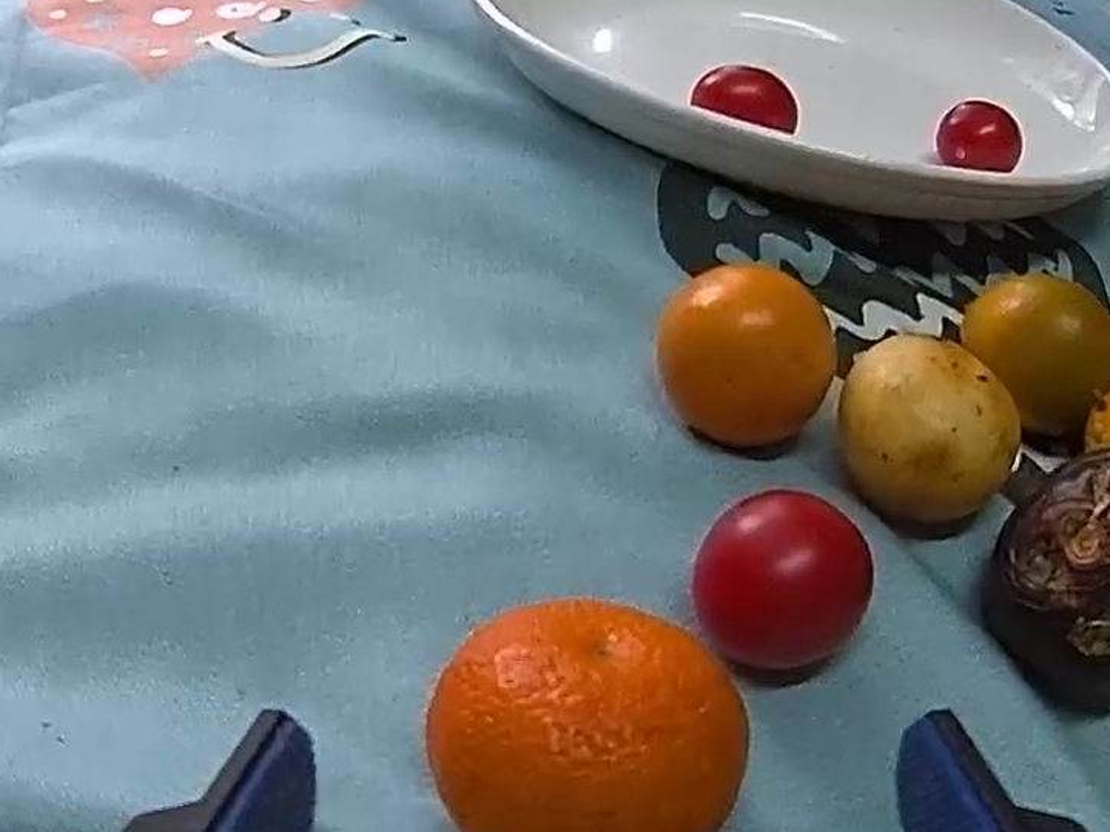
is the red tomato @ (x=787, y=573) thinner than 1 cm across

No.

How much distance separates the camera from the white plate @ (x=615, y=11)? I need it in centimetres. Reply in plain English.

The range from the camera to the white plate @ (x=615, y=11) is 36.2 cm.

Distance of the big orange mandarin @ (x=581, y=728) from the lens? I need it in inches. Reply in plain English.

Measured from the camera, the big orange mandarin @ (x=581, y=728) is 4.6 in away.

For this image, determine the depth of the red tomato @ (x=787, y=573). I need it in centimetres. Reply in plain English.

The camera sees the red tomato @ (x=787, y=573) at a depth of 15.1 cm.

